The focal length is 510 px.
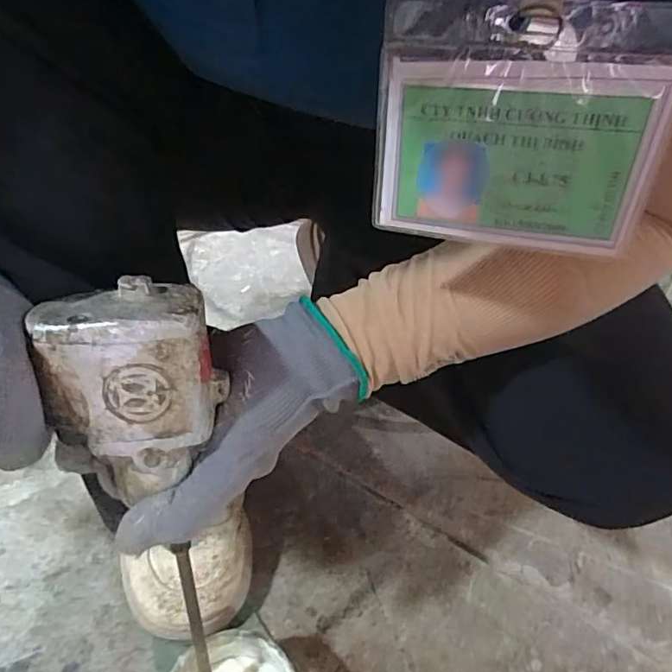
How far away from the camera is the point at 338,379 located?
0.254 metres

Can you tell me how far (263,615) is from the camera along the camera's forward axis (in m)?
0.386

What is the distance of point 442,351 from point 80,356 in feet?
0.538

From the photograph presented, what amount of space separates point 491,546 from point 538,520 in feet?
0.172

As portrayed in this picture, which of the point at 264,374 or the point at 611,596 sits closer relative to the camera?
the point at 264,374

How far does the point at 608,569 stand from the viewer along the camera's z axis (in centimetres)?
41.3

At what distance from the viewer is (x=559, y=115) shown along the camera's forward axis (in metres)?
0.174

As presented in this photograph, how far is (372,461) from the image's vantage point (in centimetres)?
49.3

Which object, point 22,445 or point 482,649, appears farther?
point 482,649

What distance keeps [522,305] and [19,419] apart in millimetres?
227

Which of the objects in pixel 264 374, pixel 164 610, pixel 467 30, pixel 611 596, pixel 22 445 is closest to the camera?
pixel 467 30

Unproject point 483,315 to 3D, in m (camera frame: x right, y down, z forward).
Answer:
(0.074, -0.010, 0.255)

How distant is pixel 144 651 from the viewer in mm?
369

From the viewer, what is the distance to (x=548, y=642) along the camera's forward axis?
37.2 cm

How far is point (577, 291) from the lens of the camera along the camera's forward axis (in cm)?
24.8

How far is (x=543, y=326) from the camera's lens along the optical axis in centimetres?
26.1

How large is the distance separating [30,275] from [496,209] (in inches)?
7.69

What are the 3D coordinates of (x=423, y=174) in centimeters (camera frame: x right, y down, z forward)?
(3.5, -6.4, 20.0)

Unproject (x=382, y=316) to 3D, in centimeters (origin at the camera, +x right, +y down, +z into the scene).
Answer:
(2.3, -1.0, 25.5)

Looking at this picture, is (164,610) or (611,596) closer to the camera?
(164,610)

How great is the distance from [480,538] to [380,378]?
0.817ft

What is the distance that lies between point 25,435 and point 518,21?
0.767 feet

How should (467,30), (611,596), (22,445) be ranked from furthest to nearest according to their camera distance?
(611,596)
(22,445)
(467,30)
